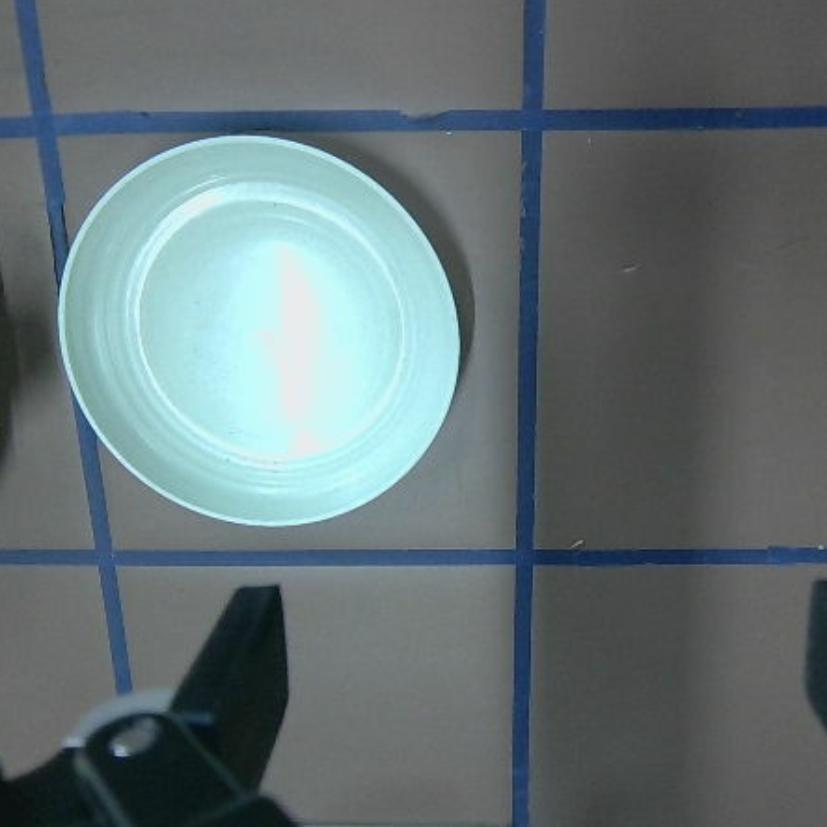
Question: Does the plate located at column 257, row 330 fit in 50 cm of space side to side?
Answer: Yep.

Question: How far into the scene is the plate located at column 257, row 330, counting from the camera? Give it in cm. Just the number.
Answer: 44.8

